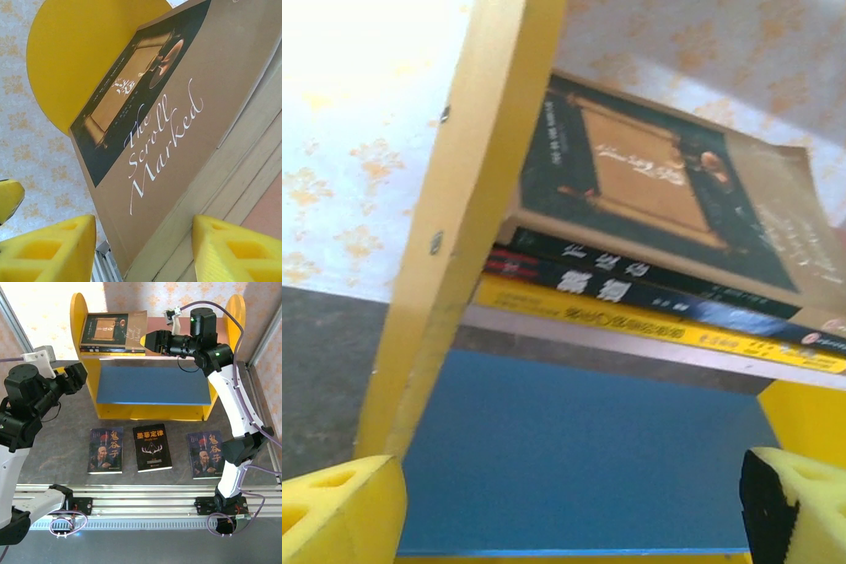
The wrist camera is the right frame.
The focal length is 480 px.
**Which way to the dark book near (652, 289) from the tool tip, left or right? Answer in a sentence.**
The dark book near (652, 289) lies to the gripper's right.

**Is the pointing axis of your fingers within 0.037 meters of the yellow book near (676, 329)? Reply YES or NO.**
NO

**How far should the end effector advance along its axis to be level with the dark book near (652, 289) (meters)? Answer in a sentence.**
The approach-axis offset between the TCP and the dark book near (652, 289) is 0.116 meters.

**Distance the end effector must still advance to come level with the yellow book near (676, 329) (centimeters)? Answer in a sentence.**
The yellow book near (676, 329) lies ahead of the gripper tips, along the gripper axis, by 12.1 centimeters.

